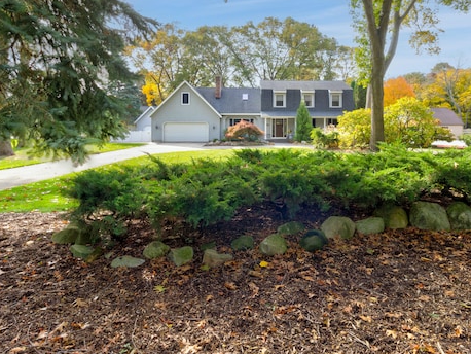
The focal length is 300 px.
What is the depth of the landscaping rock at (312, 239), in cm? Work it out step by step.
Edges: (299, 241), (328, 241)
Actual size ≈ 27.5 cm
Apparent size = 328 - 299 = 29 px
Depth = focal length × actual size / apparent size = 300 × 27.5 / 29 = 284.5 cm
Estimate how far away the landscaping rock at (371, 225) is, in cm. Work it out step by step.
Edges: (355, 228), (384, 224)
Actual size ≈ 31.6 cm
Apparent size = √((384 - 355)² + (228 - 224)²) = 29 px
Depth = focal length × actual size / apparent size = 300 × 31.6 / 29 = 326.9 cm
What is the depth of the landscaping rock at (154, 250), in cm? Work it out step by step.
Edges: (143, 250), (169, 250)
Actual size ≈ 24.6 cm
Apparent size = 169 - 143 = 26 px
Depth = focal length × actual size / apparent size = 300 × 24.6 / 26 = 283.8 cm
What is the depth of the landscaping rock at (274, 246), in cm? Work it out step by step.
Edges: (258, 245), (287, 245)
Actual size ≈ 26.9 cm
Apparent size = 287 - 258 = 29 px
Depth = focal length × actual size / apparent size = 300 × 26.9 / 29 = 278.3 cm
